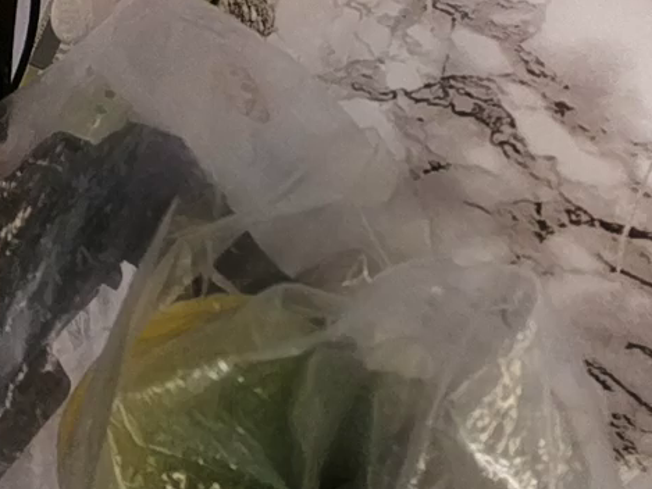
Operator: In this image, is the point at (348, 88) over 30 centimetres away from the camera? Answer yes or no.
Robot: No.
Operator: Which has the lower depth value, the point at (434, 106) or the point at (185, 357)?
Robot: The point at (185, 357).
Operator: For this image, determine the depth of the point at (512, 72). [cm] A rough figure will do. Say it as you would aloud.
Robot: Eleven centimetres.
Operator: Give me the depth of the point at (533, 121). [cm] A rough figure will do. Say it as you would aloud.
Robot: Ten centimetres.
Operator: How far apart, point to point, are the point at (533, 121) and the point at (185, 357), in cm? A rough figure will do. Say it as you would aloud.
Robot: Nine centimetres.
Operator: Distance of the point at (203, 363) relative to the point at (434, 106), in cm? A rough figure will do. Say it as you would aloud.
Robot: Nine centimetres.
